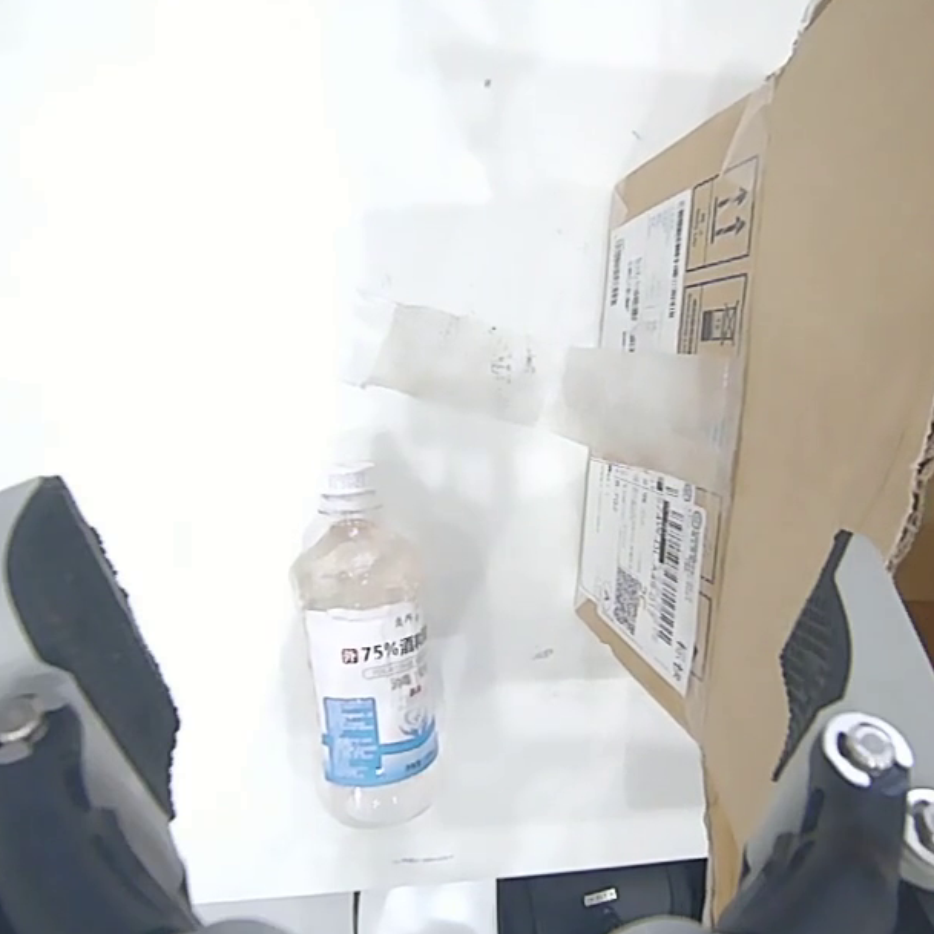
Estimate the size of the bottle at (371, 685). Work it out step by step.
Actual span: about 18.2 cm
Edges: (340, 465), (392, 824)
Span in pixels = sqrt((392 - 340)^2 + (824 - 465)^2) = 363 px
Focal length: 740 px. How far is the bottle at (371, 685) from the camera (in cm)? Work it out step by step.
Depth = focal length * actual span / span in pixels = 740 * 18.2 / 363 = 37.1 cm
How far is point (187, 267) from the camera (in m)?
0.36
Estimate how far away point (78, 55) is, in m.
0.33
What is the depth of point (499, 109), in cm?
36.6
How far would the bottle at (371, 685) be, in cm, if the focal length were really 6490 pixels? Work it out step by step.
Depth = focal length * actual span / span in pixels = 6490 * 18.2 / 363 = 325.4 cm
